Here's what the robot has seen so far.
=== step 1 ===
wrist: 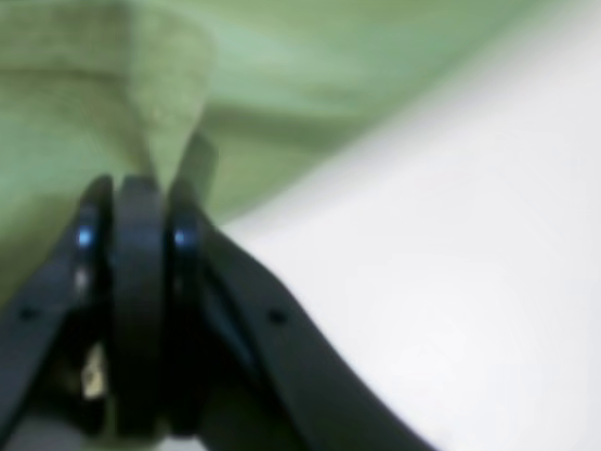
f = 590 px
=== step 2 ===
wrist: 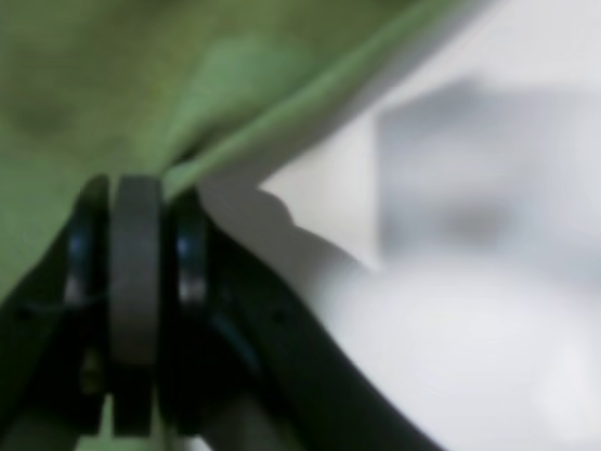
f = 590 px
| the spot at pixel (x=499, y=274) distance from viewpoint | 156 mm. |
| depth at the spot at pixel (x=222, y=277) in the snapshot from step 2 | 90 mm. |
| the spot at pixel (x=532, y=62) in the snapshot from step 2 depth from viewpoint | 145 mm. |
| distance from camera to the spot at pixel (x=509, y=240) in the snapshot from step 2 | 154 mm. |
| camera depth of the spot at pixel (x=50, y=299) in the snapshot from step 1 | 80 mm. |
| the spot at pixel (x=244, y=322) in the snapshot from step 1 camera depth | 82 mm. |
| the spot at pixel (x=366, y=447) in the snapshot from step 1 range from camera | 63 mm. |
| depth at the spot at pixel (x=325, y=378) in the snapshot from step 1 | 73 mm. |
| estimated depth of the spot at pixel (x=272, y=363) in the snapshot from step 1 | 74 mm. |
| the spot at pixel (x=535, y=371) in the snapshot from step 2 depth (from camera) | 160 mm. |
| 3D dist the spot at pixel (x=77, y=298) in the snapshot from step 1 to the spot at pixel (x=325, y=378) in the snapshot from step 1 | 37 mm. |
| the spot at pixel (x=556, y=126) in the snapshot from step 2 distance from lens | 148 mm. |
